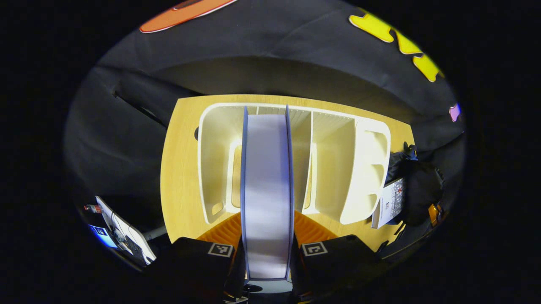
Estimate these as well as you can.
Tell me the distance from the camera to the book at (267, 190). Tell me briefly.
Around 0.11 m.
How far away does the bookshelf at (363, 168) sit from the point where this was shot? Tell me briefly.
Around 0.19 m.
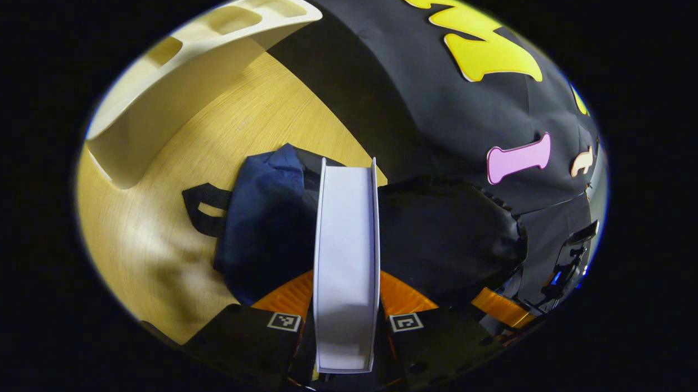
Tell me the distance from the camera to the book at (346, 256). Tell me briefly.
Around 0.10 m.
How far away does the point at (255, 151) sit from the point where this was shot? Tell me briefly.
Around 0.22 m.
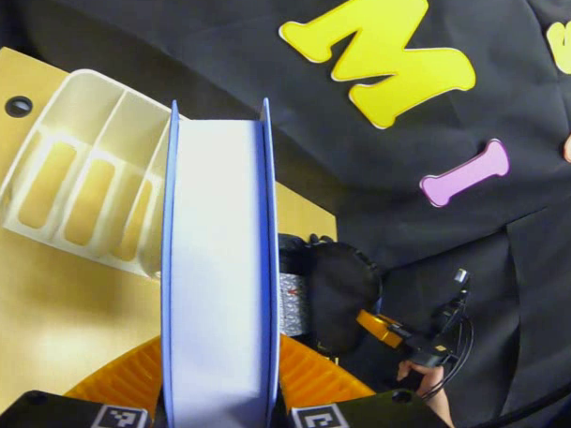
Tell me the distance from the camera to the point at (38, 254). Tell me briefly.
Around 0.33 m.
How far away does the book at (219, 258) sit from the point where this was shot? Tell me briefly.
Around 0.10 m.
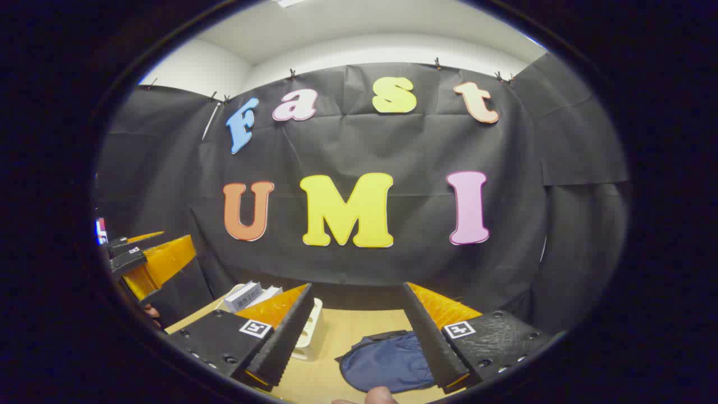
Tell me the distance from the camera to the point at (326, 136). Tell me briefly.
Around 0.70 m.
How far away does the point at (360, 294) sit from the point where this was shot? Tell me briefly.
Around 0.67 m.
